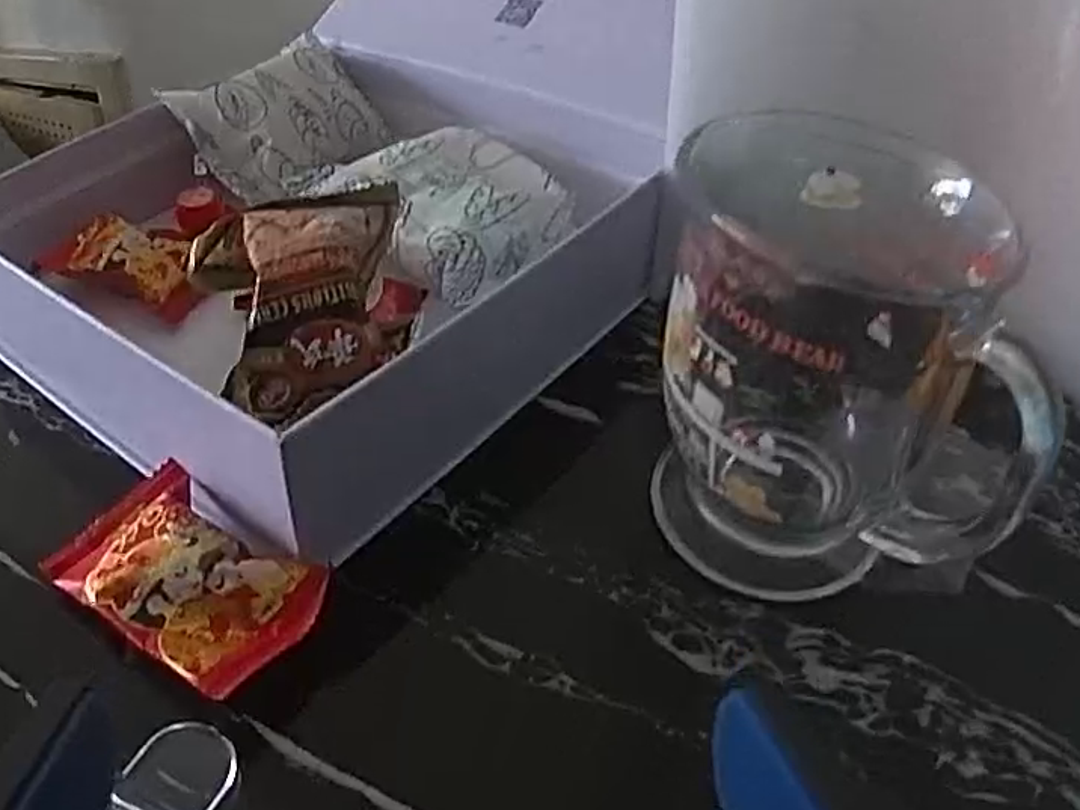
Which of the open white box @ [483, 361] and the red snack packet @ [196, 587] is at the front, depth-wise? Should be the red snack packet.
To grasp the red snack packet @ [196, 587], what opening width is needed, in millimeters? I'd put it at 41 millimeters.
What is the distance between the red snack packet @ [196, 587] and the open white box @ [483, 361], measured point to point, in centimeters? The distance is about 11.2 centimeters.
